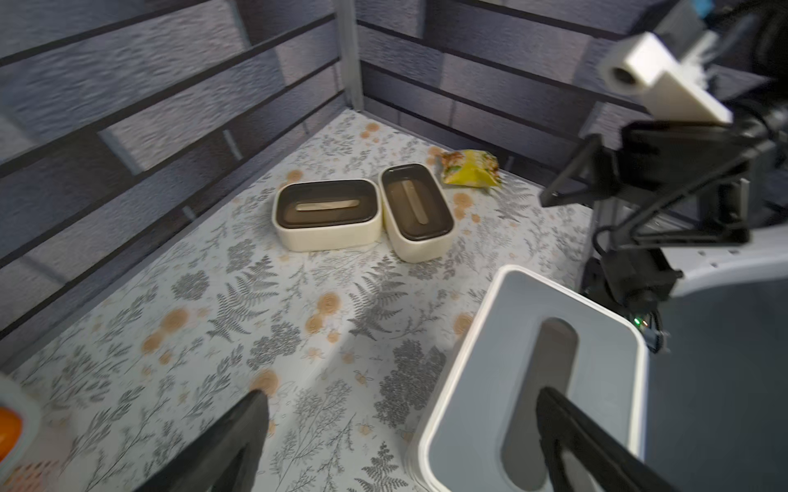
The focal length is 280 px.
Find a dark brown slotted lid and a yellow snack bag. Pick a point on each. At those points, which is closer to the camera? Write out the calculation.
Dark brown slotted lid: pixel (318, 203), depth ≈ 52.6 cm
Yellow snack bag: pixel (469, 166), depth ≈ 62.2 cm
Compare the depths: 52.6 < 62.2
Closer: dark brown slotted lid
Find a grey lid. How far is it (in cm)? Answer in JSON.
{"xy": [485, 453], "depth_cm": 17.9}
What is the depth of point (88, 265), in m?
0.473
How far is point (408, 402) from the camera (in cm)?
40.4
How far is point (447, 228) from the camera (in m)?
0.498
